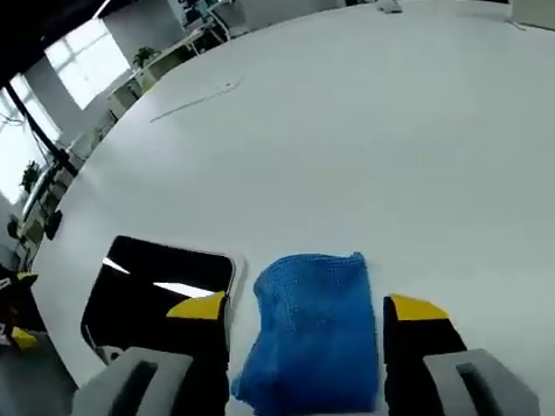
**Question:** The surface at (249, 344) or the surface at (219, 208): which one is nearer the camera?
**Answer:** The surface at (249, 344).

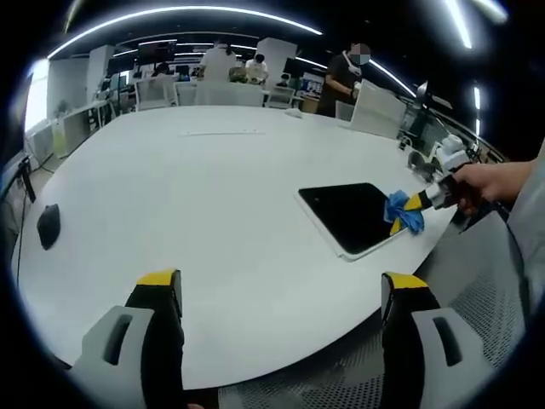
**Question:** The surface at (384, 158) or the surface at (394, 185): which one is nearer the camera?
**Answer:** The surface at (394, 185).

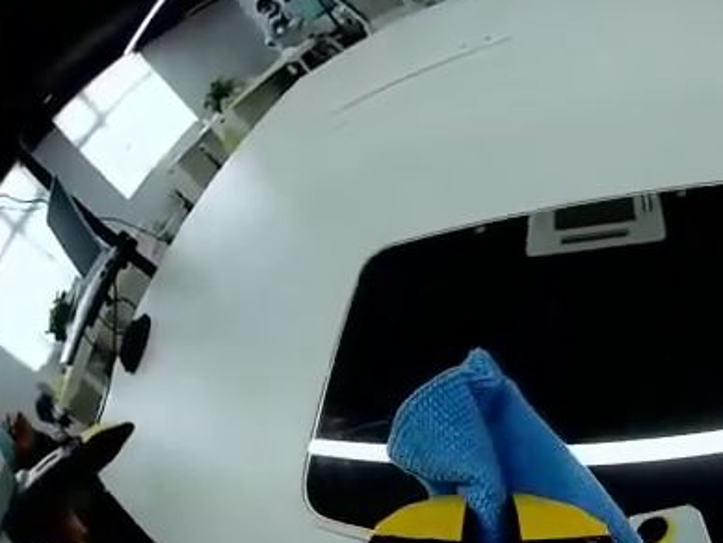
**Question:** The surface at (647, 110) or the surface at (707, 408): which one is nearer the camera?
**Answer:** The surface at (707, 408).

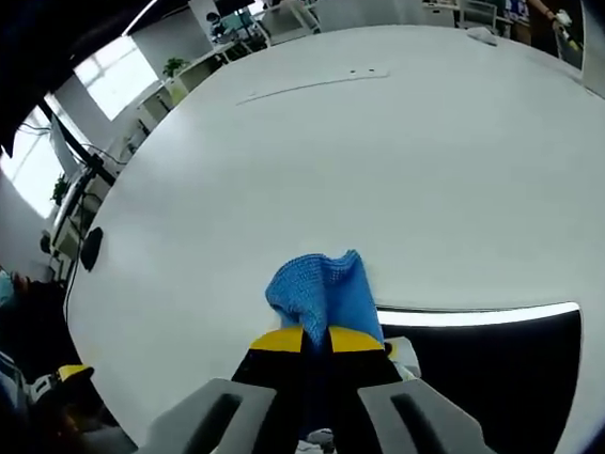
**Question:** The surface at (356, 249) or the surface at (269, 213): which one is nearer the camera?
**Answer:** The surface at (356, 249).

